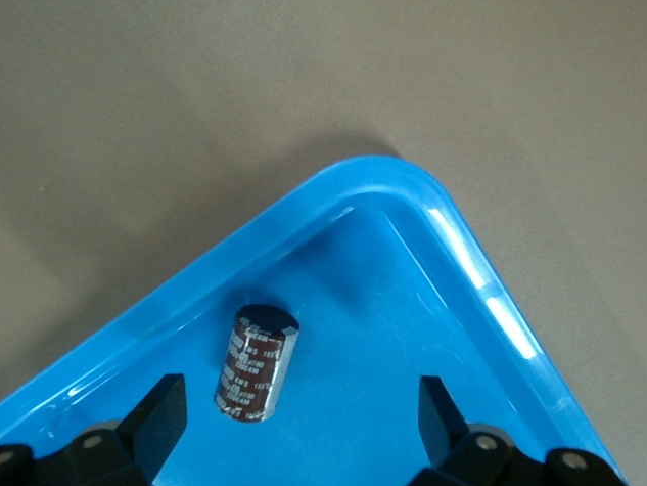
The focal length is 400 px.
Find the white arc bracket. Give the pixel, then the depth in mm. No white arc bracket in this image.
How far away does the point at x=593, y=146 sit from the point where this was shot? 175 mm.
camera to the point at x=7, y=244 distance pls 188 mm.
